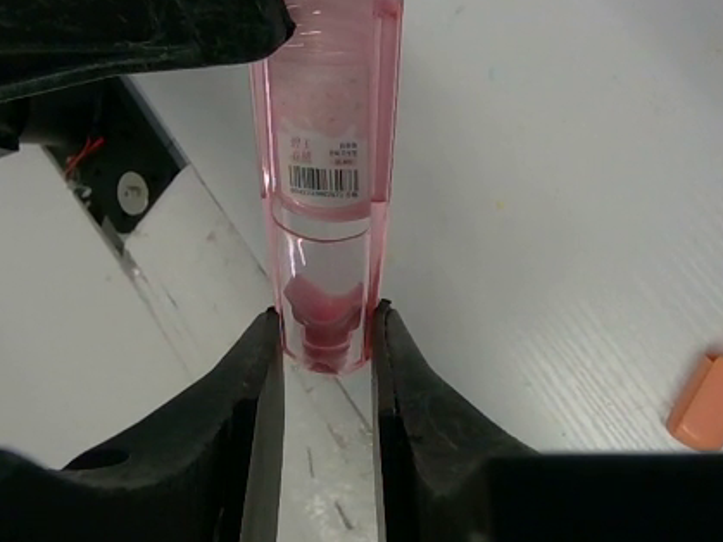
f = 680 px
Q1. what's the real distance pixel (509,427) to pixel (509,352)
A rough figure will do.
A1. 4 cm

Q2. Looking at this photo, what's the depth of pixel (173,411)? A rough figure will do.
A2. 9 cm

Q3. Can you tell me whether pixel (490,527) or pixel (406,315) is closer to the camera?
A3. pixel (490,527)

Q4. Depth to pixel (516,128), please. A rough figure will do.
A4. 33 cm

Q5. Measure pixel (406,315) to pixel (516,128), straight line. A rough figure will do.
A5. 12 cm

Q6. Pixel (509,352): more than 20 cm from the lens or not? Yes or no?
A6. yes

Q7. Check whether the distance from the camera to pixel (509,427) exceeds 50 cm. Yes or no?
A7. no

